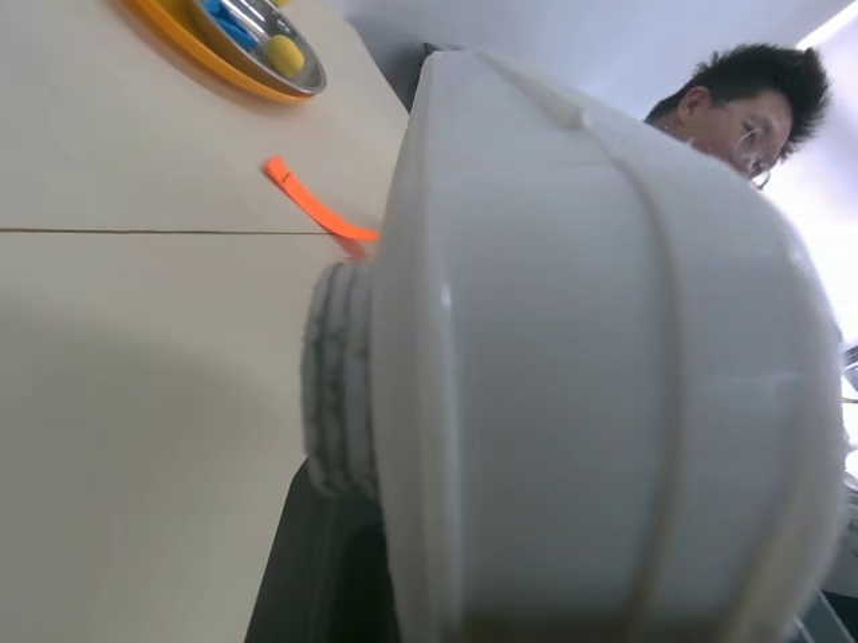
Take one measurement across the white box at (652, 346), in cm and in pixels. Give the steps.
Physical span: about 4.6 cm
Opposite edges: (372, 346), (837, 346)
Span in the image = 837 - 372 = 465 px
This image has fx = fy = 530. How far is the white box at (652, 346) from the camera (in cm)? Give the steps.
Depth = focal length * physical span / span in the image = 530 * 4.6 / 465 = 5.2 cm
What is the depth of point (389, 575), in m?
0.06
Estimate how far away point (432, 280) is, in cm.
5.2
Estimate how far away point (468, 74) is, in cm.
10.1
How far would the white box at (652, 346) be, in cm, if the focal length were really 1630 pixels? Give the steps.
Depth = focal length * physical span / span in the image = 1630 * 4.6 / 465 = 16.1 cm
